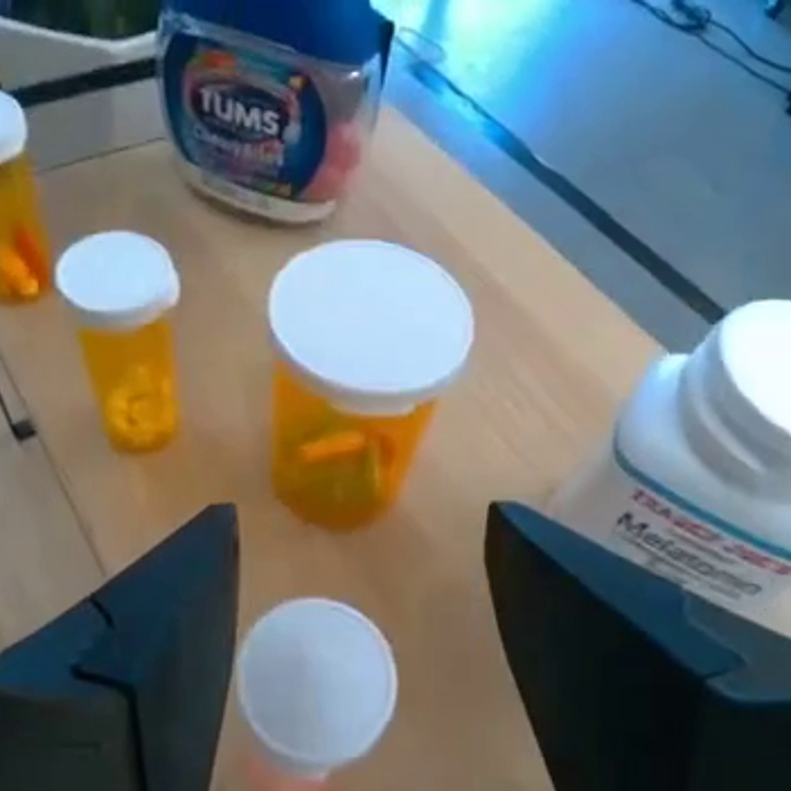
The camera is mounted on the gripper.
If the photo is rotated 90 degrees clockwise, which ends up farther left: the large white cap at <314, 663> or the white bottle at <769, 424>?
the large white cap
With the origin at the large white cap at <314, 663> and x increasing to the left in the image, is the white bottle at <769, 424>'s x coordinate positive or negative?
negative
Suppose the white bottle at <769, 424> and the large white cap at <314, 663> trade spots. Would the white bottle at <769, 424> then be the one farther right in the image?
no
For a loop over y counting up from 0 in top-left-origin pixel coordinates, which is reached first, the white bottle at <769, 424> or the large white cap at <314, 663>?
the white bottle
